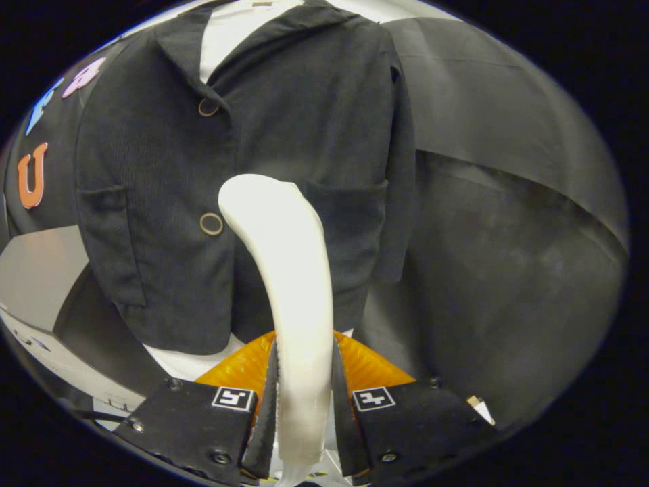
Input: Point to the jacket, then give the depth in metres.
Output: (249, 169), 0.155 m
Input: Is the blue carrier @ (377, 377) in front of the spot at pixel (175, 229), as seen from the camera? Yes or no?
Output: The camera can't see the blue carrier from here.
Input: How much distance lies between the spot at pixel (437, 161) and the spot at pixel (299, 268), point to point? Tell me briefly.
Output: Straight line: 0.477 m.
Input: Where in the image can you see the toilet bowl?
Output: This photo doesn't show any toilet bowl.
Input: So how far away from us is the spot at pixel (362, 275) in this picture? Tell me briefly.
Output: 0.249 m, roughly.
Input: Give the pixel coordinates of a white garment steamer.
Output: (286, 270)
